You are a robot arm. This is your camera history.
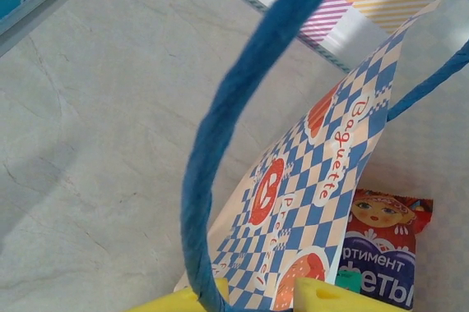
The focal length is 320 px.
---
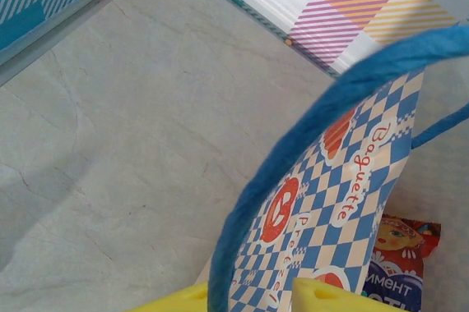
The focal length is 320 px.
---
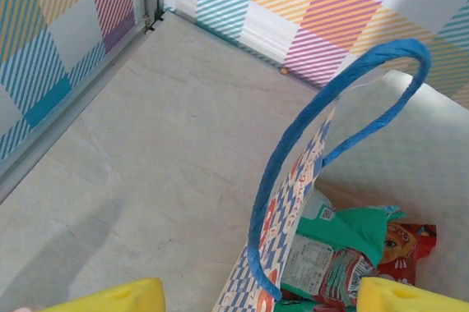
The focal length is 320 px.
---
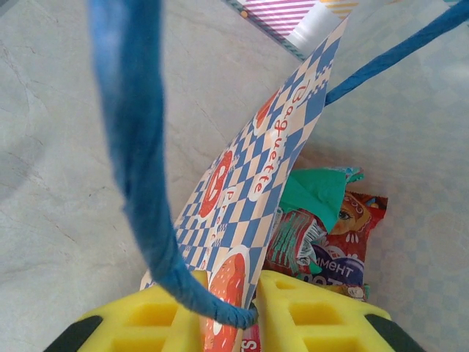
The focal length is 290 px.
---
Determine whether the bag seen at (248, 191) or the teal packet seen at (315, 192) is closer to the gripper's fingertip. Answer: The bag
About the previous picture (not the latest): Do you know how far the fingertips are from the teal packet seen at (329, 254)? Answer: Approximately 219 millimeters
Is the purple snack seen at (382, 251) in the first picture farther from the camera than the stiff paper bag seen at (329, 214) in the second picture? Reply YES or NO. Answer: YES
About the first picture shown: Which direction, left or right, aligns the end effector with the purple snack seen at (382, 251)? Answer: Right
